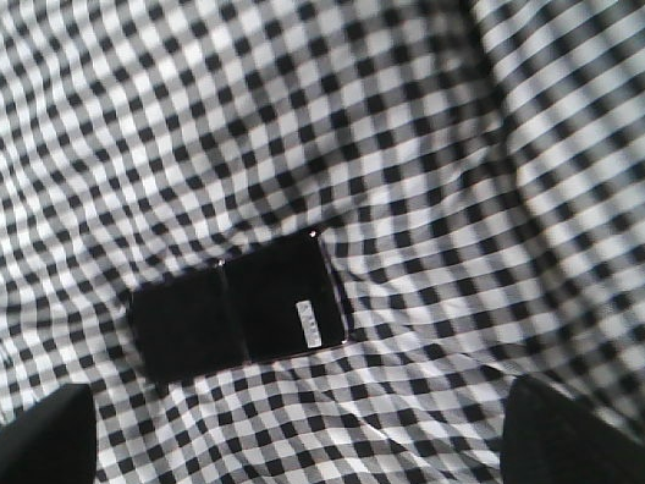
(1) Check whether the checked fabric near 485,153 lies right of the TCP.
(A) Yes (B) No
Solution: A
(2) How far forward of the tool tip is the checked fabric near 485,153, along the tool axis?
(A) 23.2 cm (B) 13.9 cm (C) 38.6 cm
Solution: A
